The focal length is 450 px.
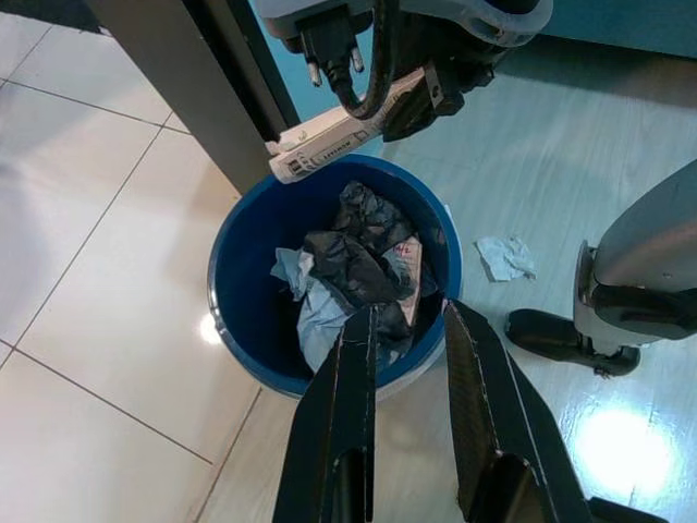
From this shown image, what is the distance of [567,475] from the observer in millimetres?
65

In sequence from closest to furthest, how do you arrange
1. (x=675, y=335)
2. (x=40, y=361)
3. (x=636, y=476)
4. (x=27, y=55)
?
(x=675, y=335) < (x=636, y=476) < (x=40, y=361) < (x=27, y=55)

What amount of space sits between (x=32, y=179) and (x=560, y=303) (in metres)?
1.136

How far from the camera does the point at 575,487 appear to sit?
0.063m

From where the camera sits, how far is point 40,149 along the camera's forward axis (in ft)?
3.432

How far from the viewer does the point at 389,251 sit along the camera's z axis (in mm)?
556

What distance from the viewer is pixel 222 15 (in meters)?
0.392

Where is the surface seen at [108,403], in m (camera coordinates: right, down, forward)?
(-0.429, 0.255, 0.767)

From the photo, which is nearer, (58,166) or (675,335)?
(675,335)

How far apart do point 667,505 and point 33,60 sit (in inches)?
65.03

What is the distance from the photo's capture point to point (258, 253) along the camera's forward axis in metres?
0.589

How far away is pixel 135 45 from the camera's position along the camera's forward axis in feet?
1.583

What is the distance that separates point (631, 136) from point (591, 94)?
0.116 metres

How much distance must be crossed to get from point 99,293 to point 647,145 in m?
1.045

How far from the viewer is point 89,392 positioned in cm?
78.3

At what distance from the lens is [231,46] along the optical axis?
424mm

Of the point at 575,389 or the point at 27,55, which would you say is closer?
the point at 575,389

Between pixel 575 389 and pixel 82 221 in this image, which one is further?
pixel 82 221

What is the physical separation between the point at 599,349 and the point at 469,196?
334mm

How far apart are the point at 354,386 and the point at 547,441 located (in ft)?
0.105

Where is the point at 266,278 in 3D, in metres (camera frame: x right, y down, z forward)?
(-0.120, 0.028, 0.607)

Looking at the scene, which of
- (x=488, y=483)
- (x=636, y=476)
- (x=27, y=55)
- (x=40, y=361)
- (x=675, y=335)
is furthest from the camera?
(x=27, y=55)

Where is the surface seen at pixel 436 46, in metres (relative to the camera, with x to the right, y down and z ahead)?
(0.039, -0.100, 0.210)
